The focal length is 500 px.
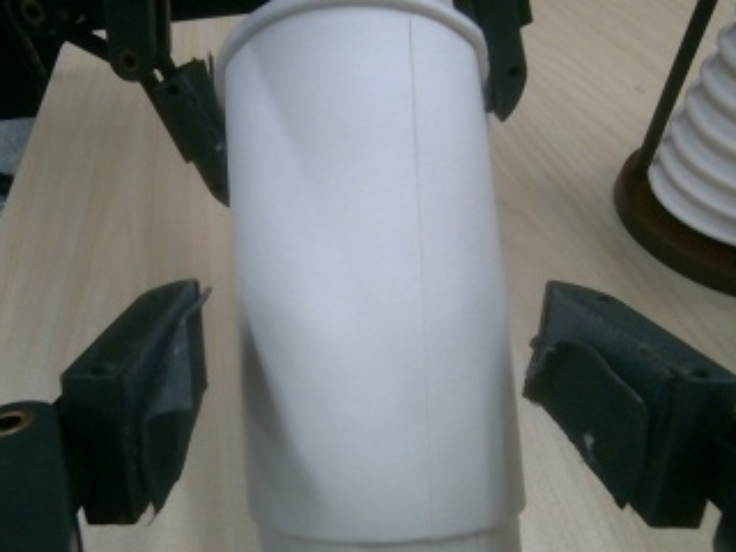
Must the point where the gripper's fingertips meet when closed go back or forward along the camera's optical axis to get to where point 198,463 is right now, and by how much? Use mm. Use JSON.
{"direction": "forward", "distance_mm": 53}

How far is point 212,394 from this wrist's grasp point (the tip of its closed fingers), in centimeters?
9.8

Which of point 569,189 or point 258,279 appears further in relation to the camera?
point 569,189

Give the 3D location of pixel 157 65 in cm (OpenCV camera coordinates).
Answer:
(-5.0, -5.0, 11.4)

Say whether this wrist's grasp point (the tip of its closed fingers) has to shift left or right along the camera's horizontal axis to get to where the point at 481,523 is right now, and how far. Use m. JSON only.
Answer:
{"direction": "right", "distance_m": 0.021}

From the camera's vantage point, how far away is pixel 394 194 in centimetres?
9.0

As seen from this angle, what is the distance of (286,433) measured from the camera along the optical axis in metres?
0.088

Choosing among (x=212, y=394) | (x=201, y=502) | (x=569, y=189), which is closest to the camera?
(x=201, y=502)

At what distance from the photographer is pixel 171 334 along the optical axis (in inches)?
2.88

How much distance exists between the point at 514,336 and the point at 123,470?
171 mm

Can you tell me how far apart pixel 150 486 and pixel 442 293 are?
0.184 ft

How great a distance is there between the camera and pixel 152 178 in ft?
0.870

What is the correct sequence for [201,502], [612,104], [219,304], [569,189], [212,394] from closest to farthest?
[201,502]
[212,394]
[219,304]
[569,189]
[612,104]

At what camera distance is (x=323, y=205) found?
9.0 centimetres

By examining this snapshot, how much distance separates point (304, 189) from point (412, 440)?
0.157 ft

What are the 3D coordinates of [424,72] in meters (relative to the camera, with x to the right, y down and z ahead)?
(0.010, -0.038, 0.095)

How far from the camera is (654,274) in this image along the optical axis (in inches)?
9.06

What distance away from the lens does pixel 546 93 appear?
32.8cm

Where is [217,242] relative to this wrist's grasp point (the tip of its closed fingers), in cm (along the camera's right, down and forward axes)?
(-7.1, -2.3, 12.2)

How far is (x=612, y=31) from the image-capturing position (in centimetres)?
38.7

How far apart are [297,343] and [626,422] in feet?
0.168

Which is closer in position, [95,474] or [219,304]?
[95,474]

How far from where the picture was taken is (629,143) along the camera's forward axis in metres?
0.294

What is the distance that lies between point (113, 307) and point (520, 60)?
0.601 feet

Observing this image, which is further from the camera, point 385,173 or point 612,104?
point 612,104

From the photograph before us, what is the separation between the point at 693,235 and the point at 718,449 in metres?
0.197

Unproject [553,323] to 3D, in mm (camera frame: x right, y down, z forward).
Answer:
(31, 8, 87)
